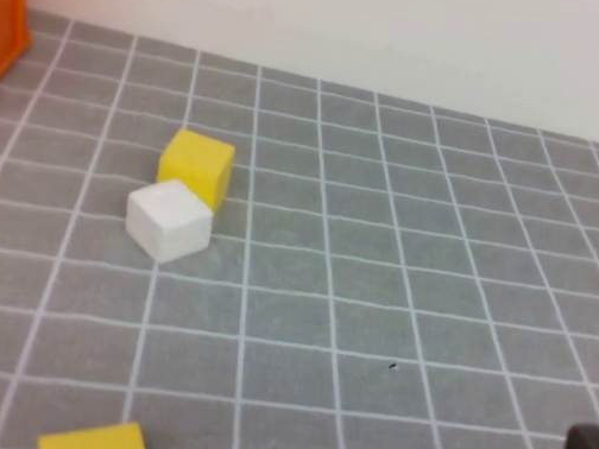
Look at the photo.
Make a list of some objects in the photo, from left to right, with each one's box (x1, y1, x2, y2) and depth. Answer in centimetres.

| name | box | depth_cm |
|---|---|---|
| white cube | [126, 179, 214, 263] | 37.8 |
| yellow cube | [157, 129, 235, 213] | 41.1 |

